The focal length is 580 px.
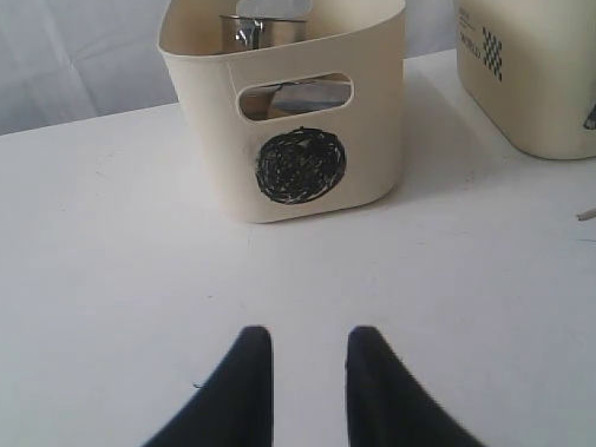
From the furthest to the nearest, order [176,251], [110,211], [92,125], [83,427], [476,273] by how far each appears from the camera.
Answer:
1. [92,125]
2. [110,211]
3. [176,251]
4. [476,273]
5. [83,427]

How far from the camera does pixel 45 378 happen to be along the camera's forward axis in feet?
1.266

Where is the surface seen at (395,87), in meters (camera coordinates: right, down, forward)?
(0.077, -0.106, 0.452)

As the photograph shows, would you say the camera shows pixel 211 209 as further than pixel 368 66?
Yes

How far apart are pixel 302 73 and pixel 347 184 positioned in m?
0.102

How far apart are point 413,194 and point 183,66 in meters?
0.217

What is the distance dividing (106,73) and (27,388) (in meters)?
0.496

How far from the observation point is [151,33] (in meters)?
0.743

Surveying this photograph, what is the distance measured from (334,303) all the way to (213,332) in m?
0.085

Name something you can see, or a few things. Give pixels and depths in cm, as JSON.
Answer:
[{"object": "triangle bin", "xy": [539, 76], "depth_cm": 46.8}, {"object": "circle bin", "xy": [375, 97], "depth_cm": 44.0}]

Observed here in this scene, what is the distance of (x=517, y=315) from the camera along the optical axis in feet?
1.213

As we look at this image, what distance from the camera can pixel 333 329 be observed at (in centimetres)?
38.2

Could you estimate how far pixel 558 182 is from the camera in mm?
480

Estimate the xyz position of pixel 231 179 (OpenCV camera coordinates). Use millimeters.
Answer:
(-53, -35, 464)

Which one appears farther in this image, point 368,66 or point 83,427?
point 368,66

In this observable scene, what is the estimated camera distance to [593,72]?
0.444m

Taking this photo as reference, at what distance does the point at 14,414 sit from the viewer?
1.194 ft

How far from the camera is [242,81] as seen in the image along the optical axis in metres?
0.410
